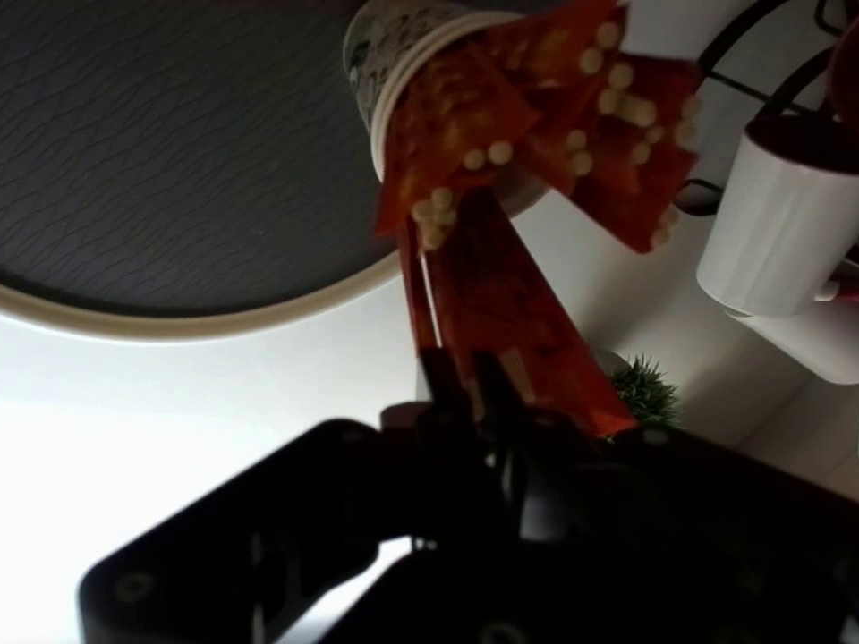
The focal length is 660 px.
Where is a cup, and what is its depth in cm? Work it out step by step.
Pixel: (815, 180)
Edges: (770, 317), (835, 124)
Apparent span = sqrt((835 - 770)^2 + (317 - 124)^2) = 204 px
True span ≈ 12.4 cm
Depth = focal length * true span / apparent span = 660 * 12.4 / 204 = 40.1 cm
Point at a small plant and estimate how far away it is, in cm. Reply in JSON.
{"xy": [643, 390], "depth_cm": 59.2}
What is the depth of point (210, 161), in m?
0.36
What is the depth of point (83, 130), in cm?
32.2
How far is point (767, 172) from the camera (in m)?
0.39
